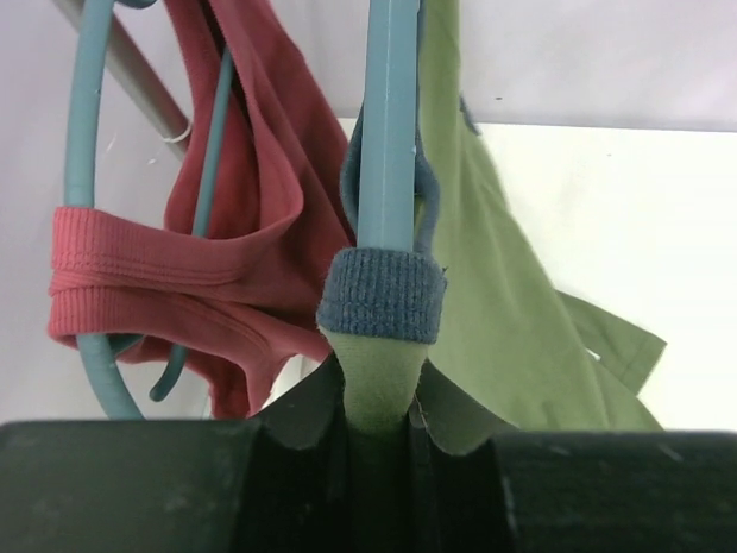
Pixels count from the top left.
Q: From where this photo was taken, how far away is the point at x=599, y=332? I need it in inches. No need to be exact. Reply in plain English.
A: The distance between the lens and the point at x=599, y=332 is 21 in.
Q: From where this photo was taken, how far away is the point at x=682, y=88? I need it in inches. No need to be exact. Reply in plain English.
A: The distance between the lens and the point at x=682, y=88 is 23 in.
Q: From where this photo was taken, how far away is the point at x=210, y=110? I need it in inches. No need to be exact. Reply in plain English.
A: The distance between the lens and the point at x=210, y=110 is 10 in.
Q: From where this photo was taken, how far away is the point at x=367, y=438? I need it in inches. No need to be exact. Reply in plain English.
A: The distance between the lens and the point at x=367, y=438 is 4 in.
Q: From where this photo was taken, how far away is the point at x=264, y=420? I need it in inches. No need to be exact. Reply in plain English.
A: The distance between the lens and the point at x=264, y=420 is 3 in.
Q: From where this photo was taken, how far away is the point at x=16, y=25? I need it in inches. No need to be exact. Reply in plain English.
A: The distance between the lens and the point at x=16, y=25 is 13 in.
